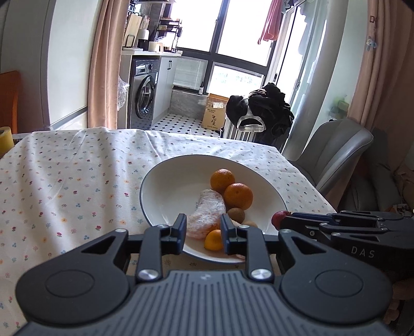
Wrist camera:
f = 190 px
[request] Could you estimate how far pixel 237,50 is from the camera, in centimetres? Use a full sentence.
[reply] Seen from the camera, pixel 237,50 lies at a depth of 226.0 cm.
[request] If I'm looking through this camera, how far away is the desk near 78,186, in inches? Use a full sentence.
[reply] Relative to the camera, the desk near 78,186 sits at a depth of 10.1 in.
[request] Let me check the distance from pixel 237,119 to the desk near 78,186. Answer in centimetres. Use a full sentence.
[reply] The straight-line distance between pixel 237,119 and the desk near 78,186 is 108.6 cm.
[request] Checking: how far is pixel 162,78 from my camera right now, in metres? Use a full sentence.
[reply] From the lens, pixel 162,78 is about 2.078 m away.
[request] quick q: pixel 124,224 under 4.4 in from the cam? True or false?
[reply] false
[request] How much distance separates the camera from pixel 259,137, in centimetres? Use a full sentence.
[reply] The z-distance from the camera to pixel 259,137 is 121.5 cm.
